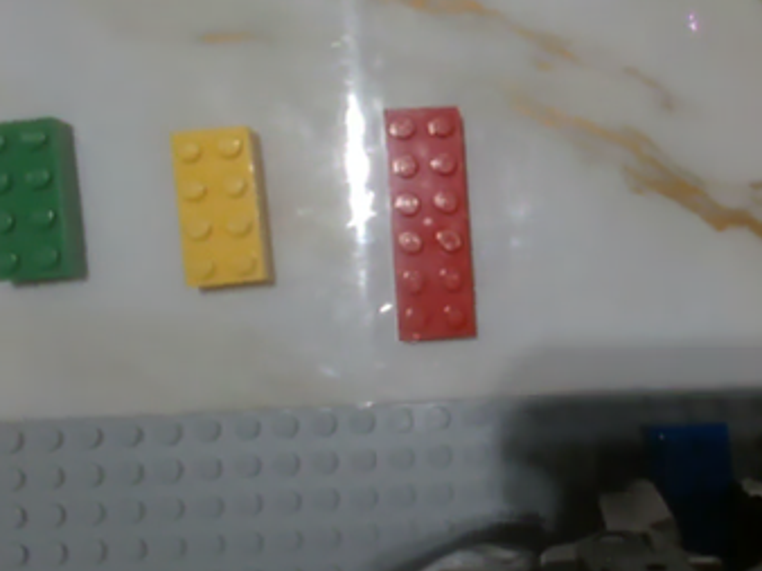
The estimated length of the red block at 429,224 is 4.8 cm.
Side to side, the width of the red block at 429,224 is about 1.6 cm.
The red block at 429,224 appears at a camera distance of 21.5 cm.
